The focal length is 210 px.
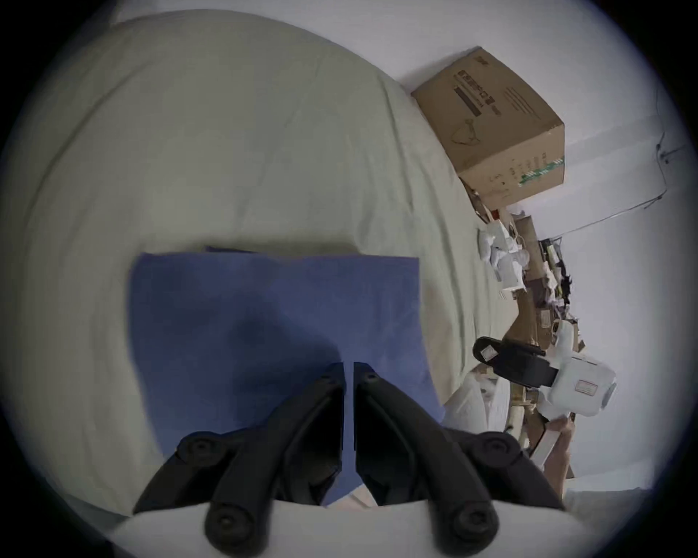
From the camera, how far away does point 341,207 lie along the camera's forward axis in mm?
212

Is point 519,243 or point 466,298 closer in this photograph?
point 466,298

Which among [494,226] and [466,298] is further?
[494,226]

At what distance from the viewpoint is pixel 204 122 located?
0.431 feet

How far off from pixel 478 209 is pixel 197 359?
883 mm

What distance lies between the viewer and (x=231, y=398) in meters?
0.097

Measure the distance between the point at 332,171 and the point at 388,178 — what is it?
0.358 feet

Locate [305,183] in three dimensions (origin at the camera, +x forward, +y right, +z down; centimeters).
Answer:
(19.1, -4.4, -9.7)

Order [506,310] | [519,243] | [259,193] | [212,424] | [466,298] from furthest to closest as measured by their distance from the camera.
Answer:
[519,243]
[506,310]
[466,298]
[259,193]
[212,424]

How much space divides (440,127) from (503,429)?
1288 millimetres

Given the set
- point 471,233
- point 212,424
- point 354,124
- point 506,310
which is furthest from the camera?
point 506,310

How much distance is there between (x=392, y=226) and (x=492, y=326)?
1.394 ft

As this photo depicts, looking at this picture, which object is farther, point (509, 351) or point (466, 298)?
point (466, 298)

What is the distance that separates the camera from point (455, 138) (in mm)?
623

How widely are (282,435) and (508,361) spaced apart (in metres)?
0.267

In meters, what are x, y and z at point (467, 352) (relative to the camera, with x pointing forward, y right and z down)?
(0.325, 0.216, 0.134)

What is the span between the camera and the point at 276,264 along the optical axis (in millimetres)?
129

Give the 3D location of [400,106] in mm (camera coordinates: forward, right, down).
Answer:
(488, 159, -546)

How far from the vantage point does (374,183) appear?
0.261 m

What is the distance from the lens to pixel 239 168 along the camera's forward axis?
15.0 cm

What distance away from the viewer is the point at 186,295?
0.094 metres

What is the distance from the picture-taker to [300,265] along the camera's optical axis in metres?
0.139
